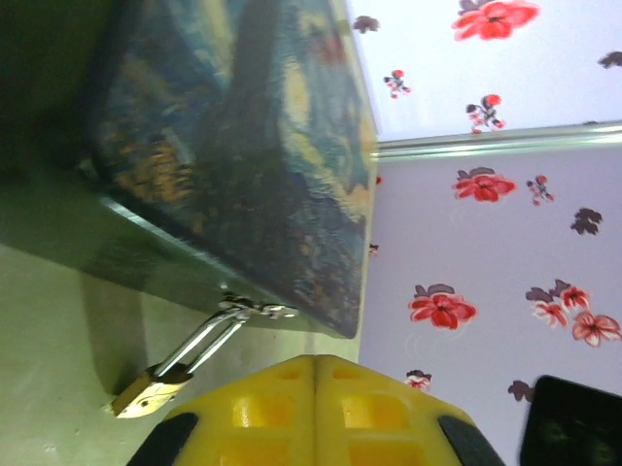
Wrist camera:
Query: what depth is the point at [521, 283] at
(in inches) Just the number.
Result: 27.2
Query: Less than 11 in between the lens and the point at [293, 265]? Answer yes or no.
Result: yes
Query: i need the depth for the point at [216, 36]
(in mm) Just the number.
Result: 113
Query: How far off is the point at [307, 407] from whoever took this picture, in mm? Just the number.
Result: 67
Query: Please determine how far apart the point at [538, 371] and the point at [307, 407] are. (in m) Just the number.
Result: 0.700
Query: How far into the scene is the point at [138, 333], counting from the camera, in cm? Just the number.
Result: 19.5
